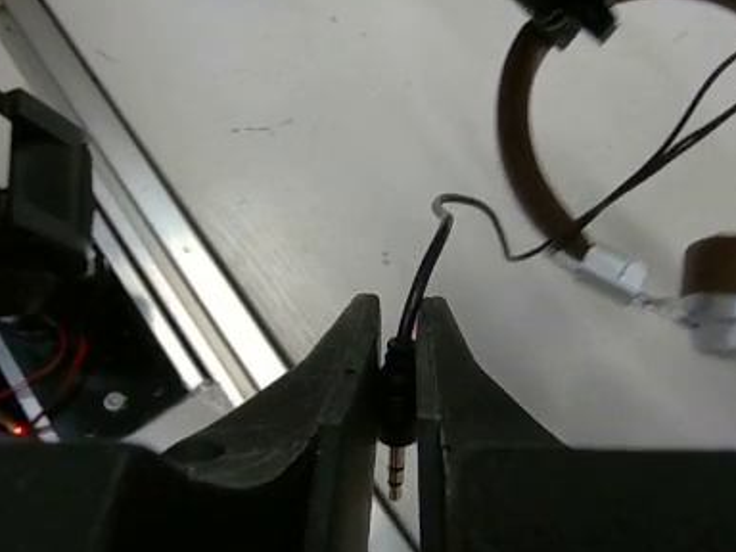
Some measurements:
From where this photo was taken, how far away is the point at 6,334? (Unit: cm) 44.2 centimetres
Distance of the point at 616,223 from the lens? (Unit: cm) 49.1 centimetres
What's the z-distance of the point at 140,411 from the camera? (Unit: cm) 43.2 centimetres
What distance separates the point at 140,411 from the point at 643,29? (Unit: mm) 441 millimetres
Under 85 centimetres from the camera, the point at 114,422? yes
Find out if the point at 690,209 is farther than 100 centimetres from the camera no
